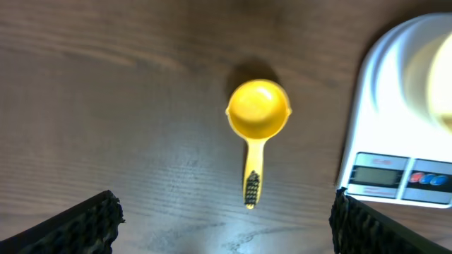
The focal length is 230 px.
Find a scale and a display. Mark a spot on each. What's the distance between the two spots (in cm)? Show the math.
Scale: pixel (396, 166), depth: about 27.0 cm
Display: pixel (368, 175), depth: about 27.1 cm
Offset across the image: about 3.5 cm
Depth offset = 27.1 - 27.0 = 0.1 cm
Distance = sqrt(offset across the image^2 + depth offset^2) = sqrt(3.5^2 + 0.1^2) = 3.5 cm
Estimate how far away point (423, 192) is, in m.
0.280
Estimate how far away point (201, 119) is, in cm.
27.2
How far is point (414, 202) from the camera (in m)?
0.283
